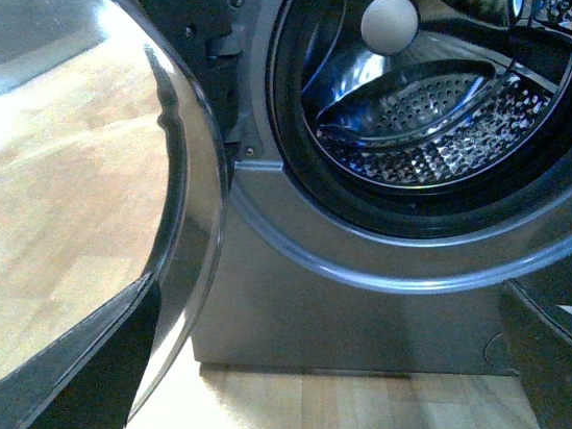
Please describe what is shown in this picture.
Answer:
The picture shows a grey front-loading washing machine standing on a wood-look floor, with a perforated metal drum visible inside and dark gripper fingers at the lower edges of the view.
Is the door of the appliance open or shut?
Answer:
Open
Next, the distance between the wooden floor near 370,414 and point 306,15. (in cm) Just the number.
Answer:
55.8
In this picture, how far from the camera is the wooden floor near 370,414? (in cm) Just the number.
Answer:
62.8
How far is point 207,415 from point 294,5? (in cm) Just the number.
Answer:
56.1
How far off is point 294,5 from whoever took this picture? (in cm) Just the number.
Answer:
37.1
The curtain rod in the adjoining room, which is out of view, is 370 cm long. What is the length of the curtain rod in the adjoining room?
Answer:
370 cm
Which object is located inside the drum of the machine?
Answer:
A metal strainer or colander
